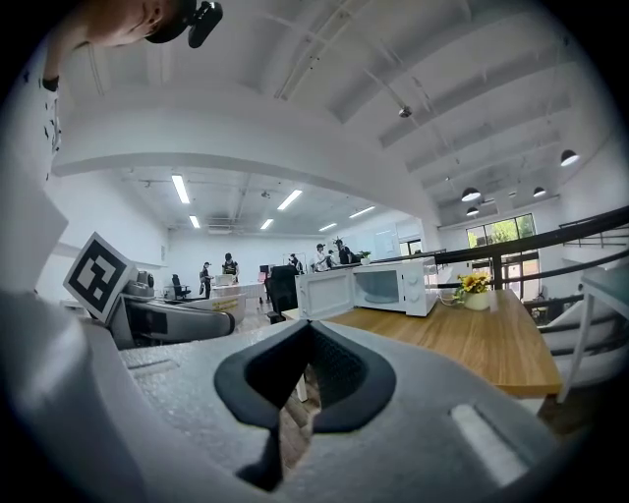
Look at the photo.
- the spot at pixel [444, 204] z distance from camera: 4.444 metres
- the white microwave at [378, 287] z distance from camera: 0.951 metres
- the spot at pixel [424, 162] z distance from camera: 3.129 metres
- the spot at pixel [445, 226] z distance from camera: 4.478 metres
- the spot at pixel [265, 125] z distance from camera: 1.459 metres
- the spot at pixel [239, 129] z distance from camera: 1.277 metres
